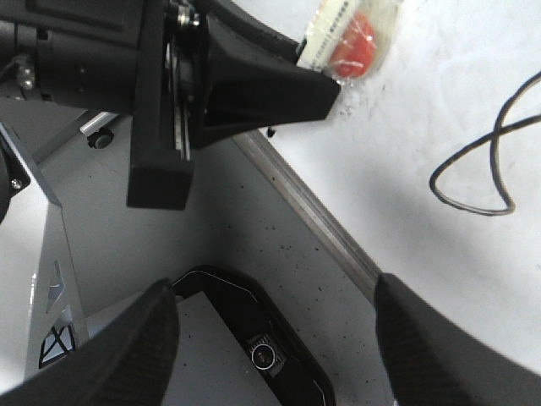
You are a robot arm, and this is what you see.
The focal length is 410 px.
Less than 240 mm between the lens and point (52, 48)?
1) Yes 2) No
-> 1) Yes
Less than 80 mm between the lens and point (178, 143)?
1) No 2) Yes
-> 1) No
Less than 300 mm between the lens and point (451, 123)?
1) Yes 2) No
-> 1) Yes
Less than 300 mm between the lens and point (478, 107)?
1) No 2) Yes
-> 2) Yes
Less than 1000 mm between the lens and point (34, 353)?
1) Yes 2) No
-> 1) Yes
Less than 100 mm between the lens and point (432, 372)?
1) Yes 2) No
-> 1) Yes
